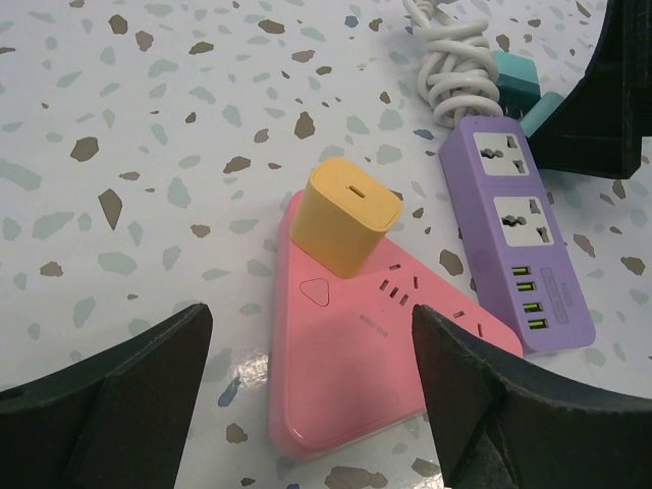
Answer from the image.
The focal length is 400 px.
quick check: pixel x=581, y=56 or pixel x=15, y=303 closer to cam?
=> Pixel x=15, y=303
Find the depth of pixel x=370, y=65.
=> ~32.1 cm
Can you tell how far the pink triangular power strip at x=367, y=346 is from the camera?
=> ~18.2 cm
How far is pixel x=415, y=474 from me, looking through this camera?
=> ~20.1 cm
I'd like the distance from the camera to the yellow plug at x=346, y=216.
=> ~17.1 cm
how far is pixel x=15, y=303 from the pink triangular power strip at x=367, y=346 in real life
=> ~17.7 cm
